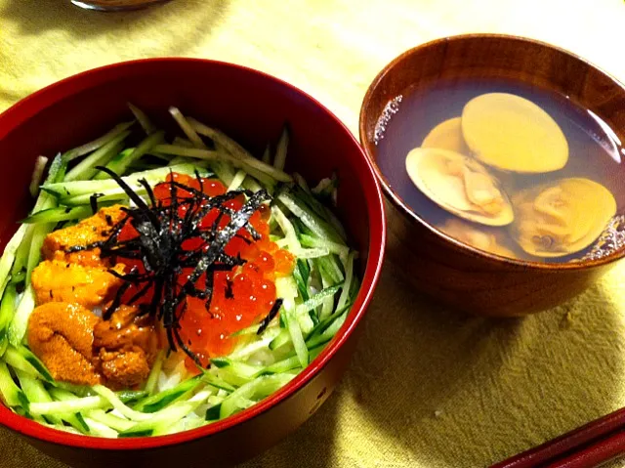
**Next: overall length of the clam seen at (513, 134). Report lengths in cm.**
Approx. 4.9 centimetres

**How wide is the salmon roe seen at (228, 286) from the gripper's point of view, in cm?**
Approx. 5.8 centimetres

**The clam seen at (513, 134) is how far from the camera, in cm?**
Approx. 40.7 centimetres

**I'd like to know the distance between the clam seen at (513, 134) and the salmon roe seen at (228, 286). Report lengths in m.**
Approx. 0.158 metres

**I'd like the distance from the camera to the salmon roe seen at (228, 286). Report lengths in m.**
Approx. 0.314 metres

